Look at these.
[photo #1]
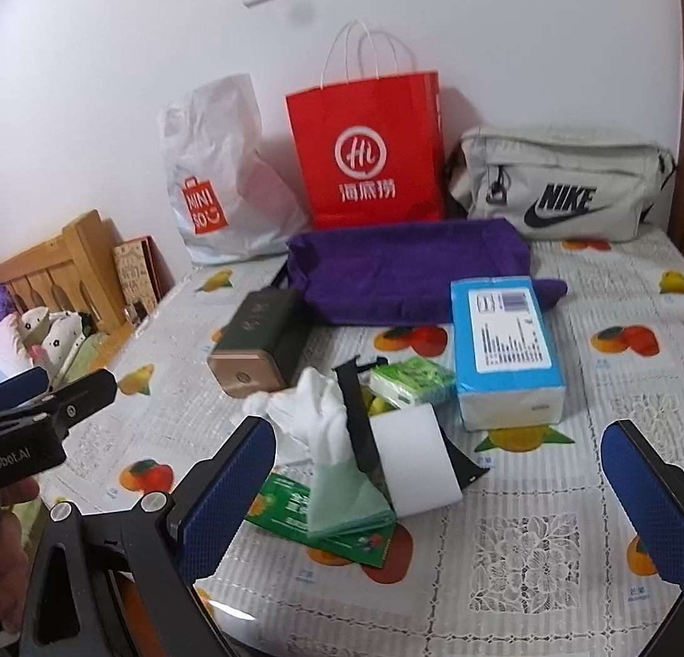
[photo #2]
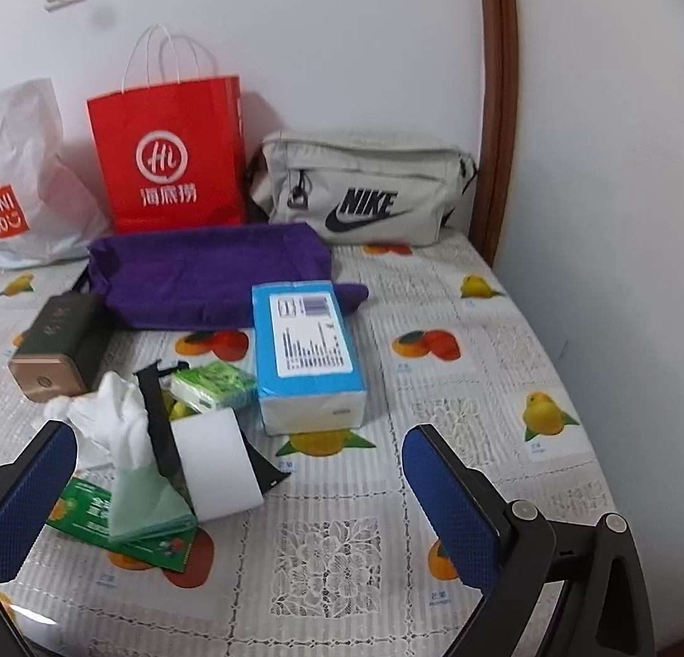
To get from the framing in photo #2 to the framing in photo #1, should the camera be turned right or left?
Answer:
left
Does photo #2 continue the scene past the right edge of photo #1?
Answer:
yes
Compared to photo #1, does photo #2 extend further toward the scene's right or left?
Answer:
right
